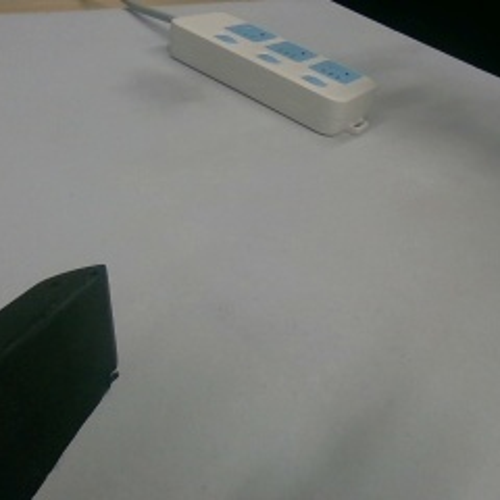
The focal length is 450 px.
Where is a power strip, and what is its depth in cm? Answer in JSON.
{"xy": [303, 84], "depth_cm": 31.8}
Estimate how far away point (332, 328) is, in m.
0.200
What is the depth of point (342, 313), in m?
0.207
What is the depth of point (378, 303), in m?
0.217
